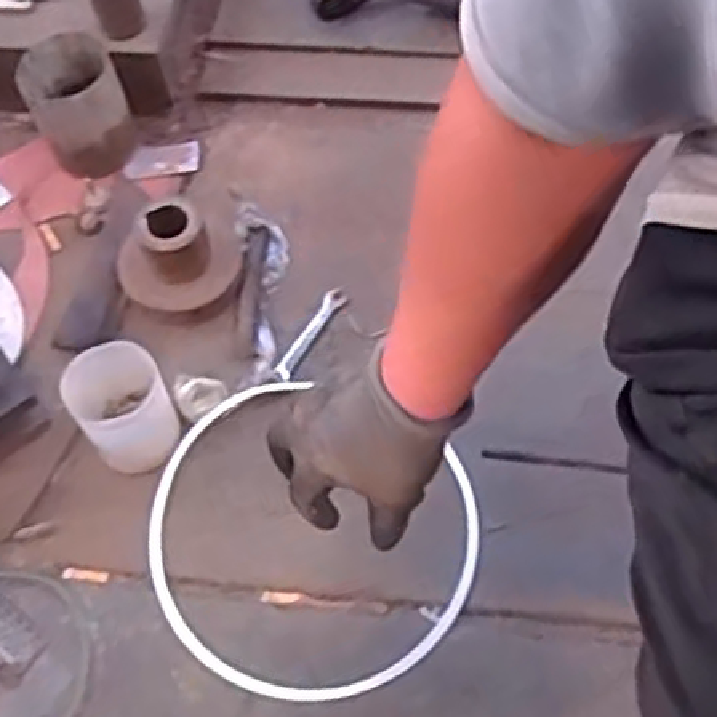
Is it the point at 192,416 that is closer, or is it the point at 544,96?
the point at 544,96

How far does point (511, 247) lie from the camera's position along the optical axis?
0.488 meters

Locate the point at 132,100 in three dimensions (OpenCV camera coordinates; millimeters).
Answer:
(-245, -279, 1070)

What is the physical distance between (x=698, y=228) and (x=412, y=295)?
0.566ft

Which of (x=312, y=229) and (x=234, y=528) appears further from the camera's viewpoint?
(x=312, y=229)

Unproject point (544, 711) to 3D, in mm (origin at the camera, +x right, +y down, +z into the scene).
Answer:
(140, 266, 785)

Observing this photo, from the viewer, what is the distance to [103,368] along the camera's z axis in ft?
2.717

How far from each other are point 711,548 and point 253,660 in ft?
1.771

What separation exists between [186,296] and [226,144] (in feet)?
0.684

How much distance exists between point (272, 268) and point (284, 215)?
0.064 m

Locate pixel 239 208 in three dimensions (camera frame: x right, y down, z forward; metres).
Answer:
(-0.121, -0.152, 1.018)

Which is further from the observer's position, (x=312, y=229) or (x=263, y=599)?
(x=312, y=229)

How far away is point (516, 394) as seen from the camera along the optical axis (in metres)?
0.887

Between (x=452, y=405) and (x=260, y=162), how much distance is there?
52.4 centimetres

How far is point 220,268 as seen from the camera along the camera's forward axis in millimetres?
958

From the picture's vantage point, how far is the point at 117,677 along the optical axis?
31.88 inches

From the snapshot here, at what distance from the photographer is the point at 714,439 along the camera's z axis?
0.360 metres

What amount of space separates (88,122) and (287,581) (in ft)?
1.598

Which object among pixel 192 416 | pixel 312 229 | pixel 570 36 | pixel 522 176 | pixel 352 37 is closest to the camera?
pixel 570 36

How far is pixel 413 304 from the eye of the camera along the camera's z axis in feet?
1.736

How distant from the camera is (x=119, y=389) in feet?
2.797

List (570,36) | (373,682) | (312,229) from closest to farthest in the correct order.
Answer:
(570,36) → (373,682) → (312,229)

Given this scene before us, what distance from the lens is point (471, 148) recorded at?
45.8cm
